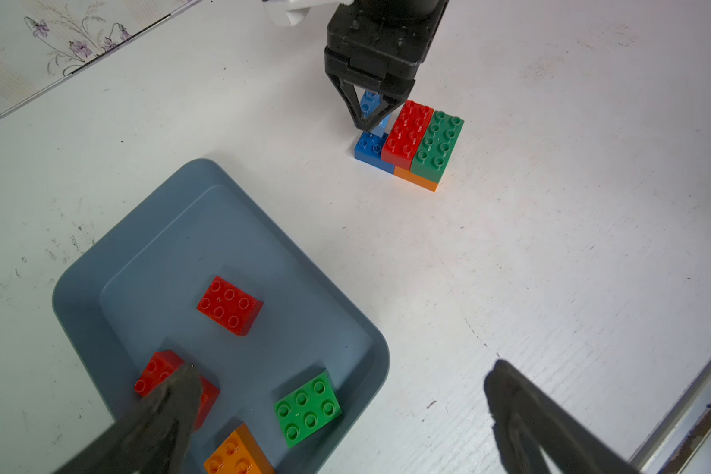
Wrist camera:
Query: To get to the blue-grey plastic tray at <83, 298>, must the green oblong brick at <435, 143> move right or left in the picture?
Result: Left
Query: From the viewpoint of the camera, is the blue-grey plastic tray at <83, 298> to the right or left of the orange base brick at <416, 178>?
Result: Left
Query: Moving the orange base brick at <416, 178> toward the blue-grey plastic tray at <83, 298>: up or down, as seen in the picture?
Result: Down
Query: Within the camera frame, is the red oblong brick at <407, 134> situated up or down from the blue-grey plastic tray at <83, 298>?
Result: Up
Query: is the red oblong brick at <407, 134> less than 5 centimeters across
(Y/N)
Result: Y
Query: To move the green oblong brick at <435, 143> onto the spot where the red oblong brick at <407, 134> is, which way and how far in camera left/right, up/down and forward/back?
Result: 2.6 centimeters to the left, 1.0 centimeters up and 0.5 centimeters forward
